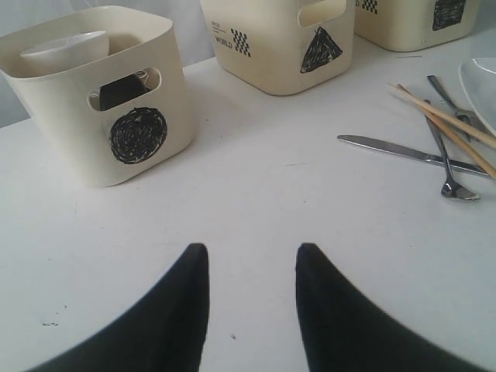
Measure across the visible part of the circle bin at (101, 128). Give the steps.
True size ≈ 16.2 cm
Edges: (32, 118), (182, 71)
Size in pixels = sqrt((182 - 32)^2 + (118 - 71)^2) = 157 px
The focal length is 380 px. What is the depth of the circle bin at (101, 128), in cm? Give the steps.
Depth = focal length * true size / size in pixels = 380 * 16.2 / 157 = 39.2 cm
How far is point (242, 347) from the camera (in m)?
0.261
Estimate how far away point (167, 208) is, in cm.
39.3
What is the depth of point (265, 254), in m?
0.322
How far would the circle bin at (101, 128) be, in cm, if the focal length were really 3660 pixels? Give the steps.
Depth = focal length * true size / size in pixels = 3660 * 16.2 / 157 = 377.7 cm
